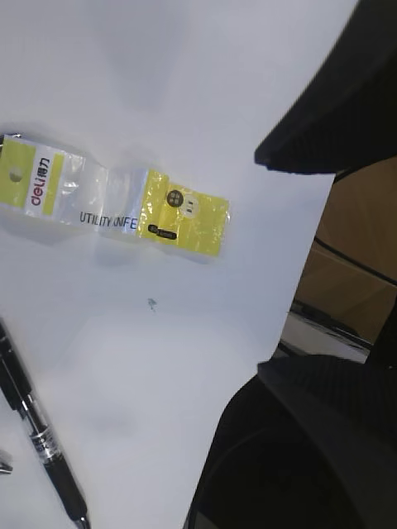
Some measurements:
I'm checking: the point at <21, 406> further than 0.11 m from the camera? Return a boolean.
true
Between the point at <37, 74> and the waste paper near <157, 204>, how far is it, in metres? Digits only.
0.100
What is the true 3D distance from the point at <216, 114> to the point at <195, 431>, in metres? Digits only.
0.209
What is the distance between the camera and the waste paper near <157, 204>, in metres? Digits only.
0.236
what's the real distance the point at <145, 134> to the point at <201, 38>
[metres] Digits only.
0.074
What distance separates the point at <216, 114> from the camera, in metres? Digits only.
0.268
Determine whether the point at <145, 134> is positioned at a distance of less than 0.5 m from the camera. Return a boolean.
true
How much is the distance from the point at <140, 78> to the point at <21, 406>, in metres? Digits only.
0.205
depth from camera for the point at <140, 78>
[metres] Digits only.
0.251
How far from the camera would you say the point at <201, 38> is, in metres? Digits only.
0.262
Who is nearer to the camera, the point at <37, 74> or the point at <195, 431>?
point at <37, 74>
